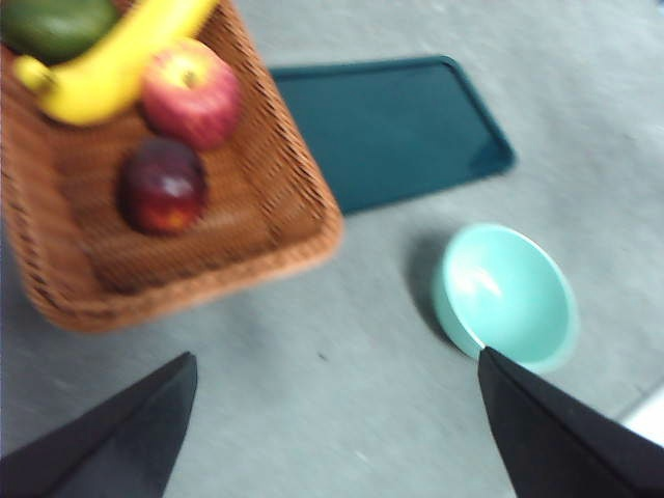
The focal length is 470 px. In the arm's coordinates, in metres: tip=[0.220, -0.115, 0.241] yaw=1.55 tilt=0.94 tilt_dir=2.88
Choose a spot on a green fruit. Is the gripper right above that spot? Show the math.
Green fruit: at (53, 22)
Spot straight below the gripper: (234, 469)
Error right in the picture ≈ -0.169 m
Error up in the picture ≈ 0.273 m
Picture right, in the arm's axes = (cos(yaw), sin(yaw)) = (cos(1.55), sin(1.55)) = (0.021, 1.000)
Picture up, in the arm's axes = (-sin(yaw), cos(yaw)) = (-1.000, 0.021)
Move = error right × picture right + error up × picture up = -0.169 × (0.021, 1.000) + 0.273 × (-1.000, 0.021) = (-0.277, -0.163) m
Goal = tip + move = (0.220, -0.115) + (-0.277, -0.163) = (-0.057, -0.278) m
Length of the move = √((-0.277)² + (-0.163)²) = 0.321 m
Lined up (within 0.02 m)? 0.321 ≥ 0.02, so no
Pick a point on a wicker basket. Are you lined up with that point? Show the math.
Wicker basket: at (301, 197)
Spot straight below the gripper: (234, 469)
Error right in the picture ≈ 0.021 m
Error up in the picture ≈ 0.180 m
Picture right, in the arm's axes = (cos(yaw), sin(yaw)) = (cos(1.55), sin(1.55)) = (0.021, 1.000)
Picture up, in the arm's axes = (-sin(yaw), cos(yaw)) = (-1.000, 0.021)
Move = error right × picture right + error up × picture up = 0.021 × (0.021, 1.000) + 0.180 × (-1.000, 0.021) = (-0.180, 0.025) m
Goal = tip + move = (0.220, -0.115) + (-0.180, 0.025) = (0.040, -0.090) m
Length of the move = √((-0.180)² + 0.025²) = 0.182 m
Lined up (within 0.02 m)? 0.182 ≥ 0.02, so no
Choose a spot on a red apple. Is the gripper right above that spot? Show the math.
Red apple: at (191, 93)
Spot straight below the gripper: (234, 469)
Error right in the picture ≈ -0.067 m
Error up in the picture ≈ 0.226 m
Picture right, in the arm's axes = (cos(yaw), sin(yaw)) = (cos(1.55), sin(1.55)) = (0.021, 1.000)
Picture up, in the arm's axes = (-sin(yaw), cos(yaw)) = (-1.000, 0.021)
Move = error right × picture right + error up × picture up = -0.067 × (0.021, 1.000) + 0.226 × (-1.000, 0.021) = (-0.227, -0.062) m
Goal = tip + move = (0.220, -0.115) + (-0.227, -0.062) = (-0.007, -0.177) m
Length of the move = √((-0.227)² + (-0.062)²) = 0.235 m
Lined up (within 0.02 m)? 0.235 ≥ 0.02, so no
